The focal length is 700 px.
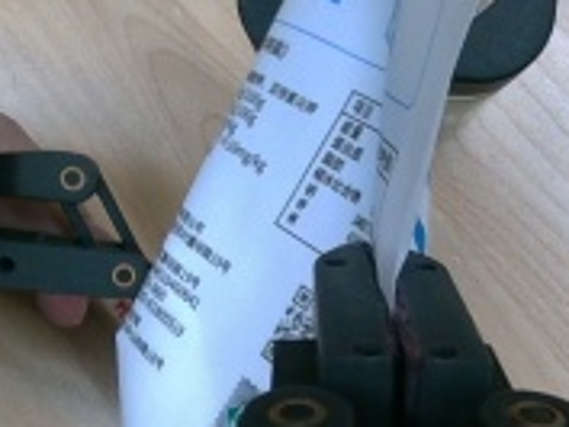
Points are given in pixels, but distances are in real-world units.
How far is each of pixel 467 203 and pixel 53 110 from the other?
0.487ft

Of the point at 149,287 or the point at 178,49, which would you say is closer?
the point at 149,287

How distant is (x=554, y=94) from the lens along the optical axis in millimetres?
239

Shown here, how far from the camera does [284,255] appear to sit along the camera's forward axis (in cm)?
13.4

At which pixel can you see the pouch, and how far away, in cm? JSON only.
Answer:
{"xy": [281, 197], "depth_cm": 12.5}

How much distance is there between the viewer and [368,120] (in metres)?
0.121

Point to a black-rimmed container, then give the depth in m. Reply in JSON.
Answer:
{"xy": [519, 30], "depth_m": 0.160}

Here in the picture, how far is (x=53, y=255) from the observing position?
14.6 centimetres

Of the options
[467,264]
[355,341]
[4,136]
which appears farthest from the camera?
[467,264]

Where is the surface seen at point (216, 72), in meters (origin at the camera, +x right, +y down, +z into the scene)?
(-0.023, -0.049, 0.250)

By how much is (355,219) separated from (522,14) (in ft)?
0.242

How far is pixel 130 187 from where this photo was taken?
0.820ft

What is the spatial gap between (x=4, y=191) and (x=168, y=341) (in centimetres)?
4.5

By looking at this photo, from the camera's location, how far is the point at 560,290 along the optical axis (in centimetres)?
23.5

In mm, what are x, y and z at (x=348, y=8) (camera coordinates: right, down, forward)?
(11, -35, 125)

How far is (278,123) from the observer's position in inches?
5.07

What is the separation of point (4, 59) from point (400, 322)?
213 mm

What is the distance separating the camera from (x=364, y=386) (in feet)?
0.255

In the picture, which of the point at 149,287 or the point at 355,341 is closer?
the point at 355,341
